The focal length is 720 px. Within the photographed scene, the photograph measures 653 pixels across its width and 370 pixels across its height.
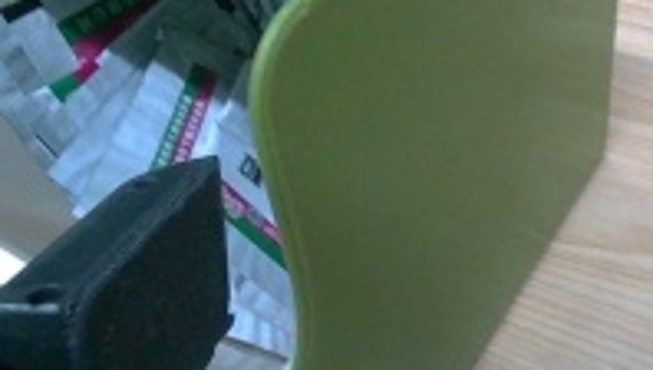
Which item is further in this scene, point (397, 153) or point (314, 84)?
point (397, 153)

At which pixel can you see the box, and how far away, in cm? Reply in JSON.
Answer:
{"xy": [446, 34], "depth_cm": 12.3}

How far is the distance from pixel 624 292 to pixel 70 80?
0.538ft

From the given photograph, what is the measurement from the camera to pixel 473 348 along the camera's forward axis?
18.6 cm

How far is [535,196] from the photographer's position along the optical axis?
0.625 ft

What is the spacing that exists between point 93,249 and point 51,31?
5.52 inches

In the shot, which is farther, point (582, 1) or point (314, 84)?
point (582, 1)

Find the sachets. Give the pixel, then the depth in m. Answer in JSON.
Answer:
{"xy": [117, 84], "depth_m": 0.202}

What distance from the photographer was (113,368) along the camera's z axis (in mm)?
72

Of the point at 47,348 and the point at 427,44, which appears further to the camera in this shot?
the point at 427,44

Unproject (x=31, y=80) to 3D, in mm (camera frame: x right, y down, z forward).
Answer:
(-76, -28, 201)

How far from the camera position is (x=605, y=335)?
0.190 m

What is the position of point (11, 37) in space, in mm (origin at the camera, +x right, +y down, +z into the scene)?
(-80, -38, 197)

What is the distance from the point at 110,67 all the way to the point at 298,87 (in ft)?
0.396

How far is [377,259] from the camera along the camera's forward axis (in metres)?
0.129

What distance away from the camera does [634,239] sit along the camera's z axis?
0.690 ft

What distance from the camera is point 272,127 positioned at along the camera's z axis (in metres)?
0.094

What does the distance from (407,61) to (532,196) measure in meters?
0.086

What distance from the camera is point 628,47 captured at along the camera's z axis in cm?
27.9
